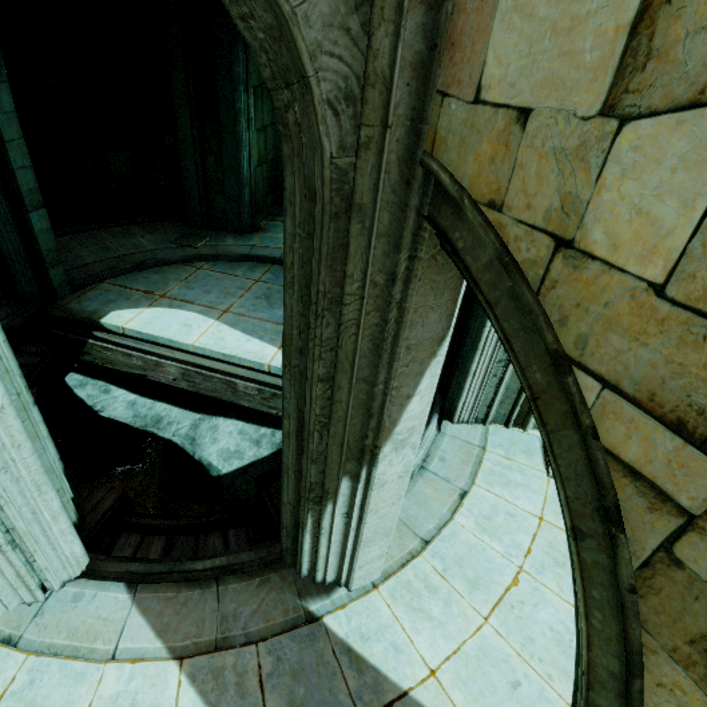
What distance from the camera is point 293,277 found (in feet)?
9.22

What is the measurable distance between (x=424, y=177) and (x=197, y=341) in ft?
23.0

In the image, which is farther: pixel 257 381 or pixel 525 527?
pixel 257 381

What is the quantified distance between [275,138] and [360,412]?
13.0 m

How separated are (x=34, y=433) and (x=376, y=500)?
131 inches

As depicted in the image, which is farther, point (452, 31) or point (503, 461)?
point (503, 461)

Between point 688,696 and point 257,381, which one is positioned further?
point 257,381

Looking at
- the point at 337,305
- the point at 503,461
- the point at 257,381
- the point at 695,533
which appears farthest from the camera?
the point at 257,381

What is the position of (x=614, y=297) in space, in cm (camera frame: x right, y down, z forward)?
(91, -20, 155)

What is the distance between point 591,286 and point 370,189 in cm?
122

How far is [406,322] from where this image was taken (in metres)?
2.72

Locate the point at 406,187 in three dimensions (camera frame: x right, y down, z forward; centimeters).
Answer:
(28, -89, 228)

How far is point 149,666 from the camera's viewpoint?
405 cm

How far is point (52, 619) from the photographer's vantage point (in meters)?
4.23

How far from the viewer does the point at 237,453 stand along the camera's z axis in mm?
8623

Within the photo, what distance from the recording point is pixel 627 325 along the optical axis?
5.03ft

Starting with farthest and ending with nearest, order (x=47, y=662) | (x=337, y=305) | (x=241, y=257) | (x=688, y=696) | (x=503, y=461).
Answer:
(x=241, y=257), (x=503, y=461), (x=47, y=662), (x=337, y=305), (x=688, y=696)

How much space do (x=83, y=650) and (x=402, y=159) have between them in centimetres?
519

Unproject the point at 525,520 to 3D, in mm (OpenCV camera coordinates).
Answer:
(2270, 2206, 5865)

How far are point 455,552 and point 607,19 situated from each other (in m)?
5.33

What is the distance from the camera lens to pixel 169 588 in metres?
4.61

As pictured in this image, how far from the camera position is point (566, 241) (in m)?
1.65

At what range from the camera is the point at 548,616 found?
16.1ft
